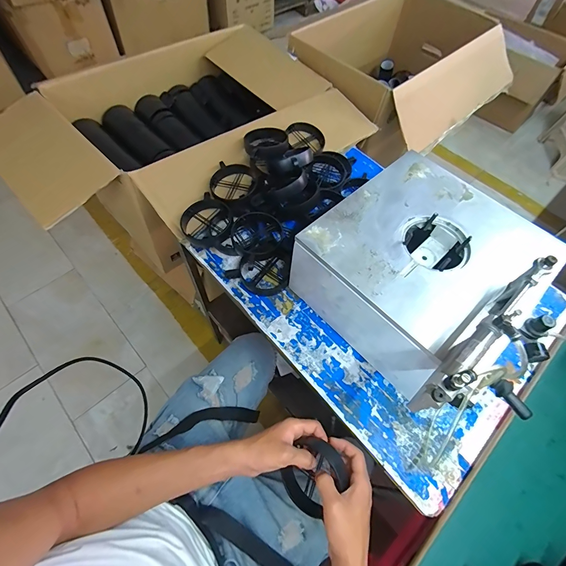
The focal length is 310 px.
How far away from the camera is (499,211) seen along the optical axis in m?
0.507

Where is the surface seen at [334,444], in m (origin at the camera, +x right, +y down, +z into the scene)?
(0.075, 0.238, 0.464)

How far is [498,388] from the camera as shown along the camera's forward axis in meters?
0.416

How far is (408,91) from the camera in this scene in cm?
86.6

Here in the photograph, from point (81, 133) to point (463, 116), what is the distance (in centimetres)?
115.0

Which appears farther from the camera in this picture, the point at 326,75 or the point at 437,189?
the point at 326,75

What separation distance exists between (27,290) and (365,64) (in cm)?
171.0

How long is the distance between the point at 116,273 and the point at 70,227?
0.303 metres

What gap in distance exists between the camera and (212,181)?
67.8 centimetres

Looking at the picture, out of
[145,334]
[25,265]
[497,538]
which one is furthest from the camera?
[25,265]

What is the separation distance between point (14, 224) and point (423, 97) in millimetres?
1780

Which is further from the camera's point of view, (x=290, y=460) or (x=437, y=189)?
(x=437, y=189)

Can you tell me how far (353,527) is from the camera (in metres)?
0.374

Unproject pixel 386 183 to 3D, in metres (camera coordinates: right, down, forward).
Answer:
(0.174, -0.168, 0.529)

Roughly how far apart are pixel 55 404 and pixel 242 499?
0.980 metres

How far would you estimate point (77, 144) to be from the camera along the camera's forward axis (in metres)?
0.865

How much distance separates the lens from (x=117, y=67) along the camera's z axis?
834mm

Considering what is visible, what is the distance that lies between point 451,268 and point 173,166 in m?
0.575

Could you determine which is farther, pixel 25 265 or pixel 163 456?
pixel 25 265

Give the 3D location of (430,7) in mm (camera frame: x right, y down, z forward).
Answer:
(550, -1028, 1176)

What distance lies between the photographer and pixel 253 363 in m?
0.676

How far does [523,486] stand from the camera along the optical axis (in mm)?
448

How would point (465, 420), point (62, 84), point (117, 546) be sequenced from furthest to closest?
1. point (62, 84)
2. point (465, 420)
3. point (117, 546)
